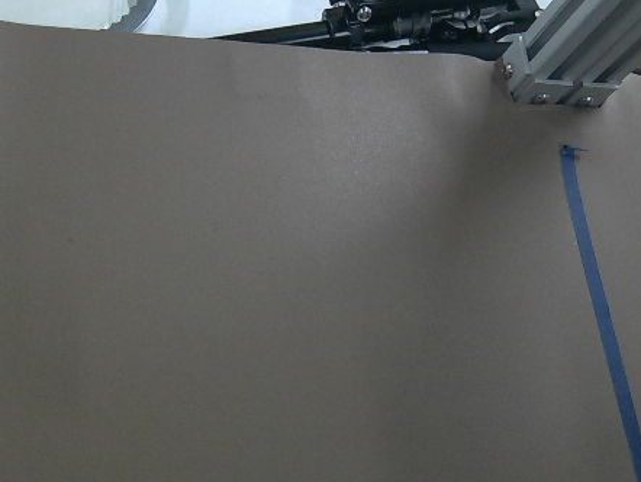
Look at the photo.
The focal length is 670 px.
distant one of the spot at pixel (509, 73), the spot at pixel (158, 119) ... the spot at pixel (509, 73)
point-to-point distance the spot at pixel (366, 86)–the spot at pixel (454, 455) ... 20.6 cm
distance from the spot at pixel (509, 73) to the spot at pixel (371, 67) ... 8.4 cm
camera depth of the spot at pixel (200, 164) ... 34.3 cm
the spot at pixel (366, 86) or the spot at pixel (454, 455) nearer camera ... the spot at pixel (454, 455)
